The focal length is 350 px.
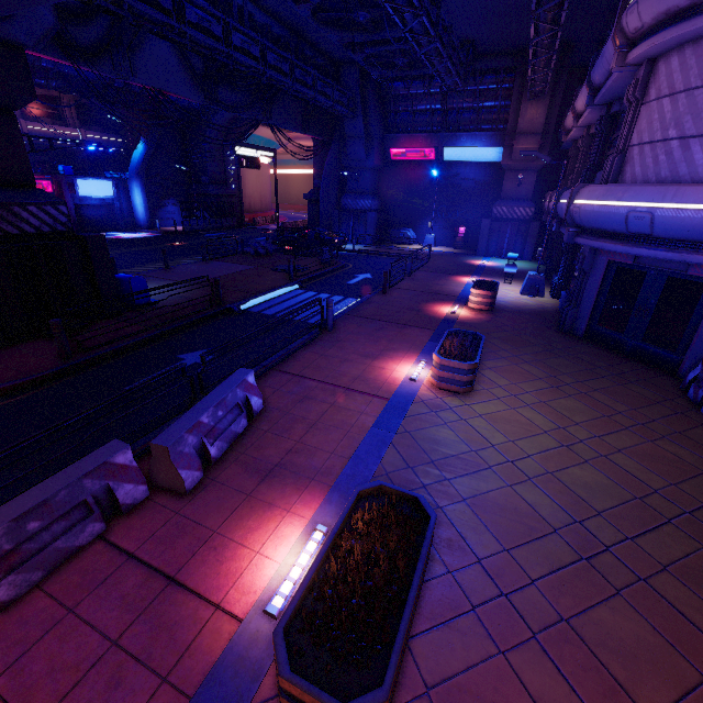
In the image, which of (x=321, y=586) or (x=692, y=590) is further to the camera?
(x=692, y=590)

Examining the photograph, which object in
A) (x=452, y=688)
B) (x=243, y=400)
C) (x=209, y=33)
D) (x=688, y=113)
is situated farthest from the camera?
(x=209, y=33)

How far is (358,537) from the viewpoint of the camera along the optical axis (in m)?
3.76

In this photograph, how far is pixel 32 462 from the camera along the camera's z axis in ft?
19.8

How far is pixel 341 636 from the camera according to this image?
3.06 metres

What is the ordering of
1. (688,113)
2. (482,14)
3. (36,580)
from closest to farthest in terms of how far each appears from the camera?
(36,580)
(688,113)
(482,14)

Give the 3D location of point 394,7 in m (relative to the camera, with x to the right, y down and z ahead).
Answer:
(1.53, -12.15, 12.40)

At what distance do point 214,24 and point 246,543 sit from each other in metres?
19.0

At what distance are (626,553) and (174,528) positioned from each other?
6.07 meters

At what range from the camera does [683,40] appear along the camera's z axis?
26.6ft

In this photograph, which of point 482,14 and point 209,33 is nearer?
point 209,33

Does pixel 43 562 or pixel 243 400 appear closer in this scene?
pixel 43 562

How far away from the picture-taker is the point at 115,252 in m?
24.7

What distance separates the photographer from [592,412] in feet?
25.5

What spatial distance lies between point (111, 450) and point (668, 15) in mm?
14326

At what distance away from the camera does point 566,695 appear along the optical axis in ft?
10.8

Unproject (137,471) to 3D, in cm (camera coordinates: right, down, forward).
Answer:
(-308, 173, 507)

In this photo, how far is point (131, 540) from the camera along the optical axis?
4.58 m

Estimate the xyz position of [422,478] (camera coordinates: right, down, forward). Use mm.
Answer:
(1163, 2082, 5770)

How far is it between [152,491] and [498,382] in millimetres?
7699

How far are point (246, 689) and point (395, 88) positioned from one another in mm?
33211

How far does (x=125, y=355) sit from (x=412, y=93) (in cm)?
2814

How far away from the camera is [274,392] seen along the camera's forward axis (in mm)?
8039
